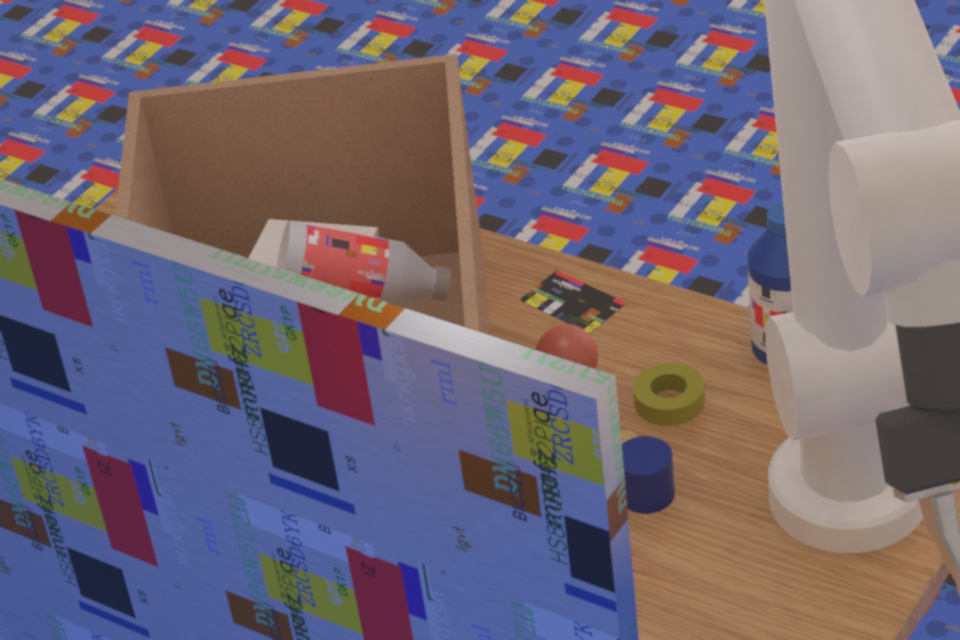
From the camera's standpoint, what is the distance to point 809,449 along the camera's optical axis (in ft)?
6.196

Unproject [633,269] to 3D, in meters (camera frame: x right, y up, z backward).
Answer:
(0.226, 0.074, -3.454)

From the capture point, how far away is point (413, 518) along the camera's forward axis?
1363 millimetres

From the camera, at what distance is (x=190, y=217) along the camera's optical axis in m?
2.217

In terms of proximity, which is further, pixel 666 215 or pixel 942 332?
pixel 666 215

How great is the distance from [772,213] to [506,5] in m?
2.095

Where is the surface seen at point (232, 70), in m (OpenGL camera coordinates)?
(-0.419, 0.423, -3.984)

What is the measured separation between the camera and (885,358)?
1.810 m

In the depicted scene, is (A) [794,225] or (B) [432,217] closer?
(A) [794,225]

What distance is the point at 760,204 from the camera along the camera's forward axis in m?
3.543

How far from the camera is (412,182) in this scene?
7.234ft

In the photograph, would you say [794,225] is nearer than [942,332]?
No

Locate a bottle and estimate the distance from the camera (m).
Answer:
(361, 264), 2.055 m

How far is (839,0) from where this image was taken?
156.7 centimetres

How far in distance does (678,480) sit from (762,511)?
0.080 metres

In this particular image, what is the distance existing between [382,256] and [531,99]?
1795 millimetres

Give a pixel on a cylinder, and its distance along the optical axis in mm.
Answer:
(648, 474), 1934 mm

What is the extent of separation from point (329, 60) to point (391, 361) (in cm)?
273.8

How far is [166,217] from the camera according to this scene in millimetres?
2201
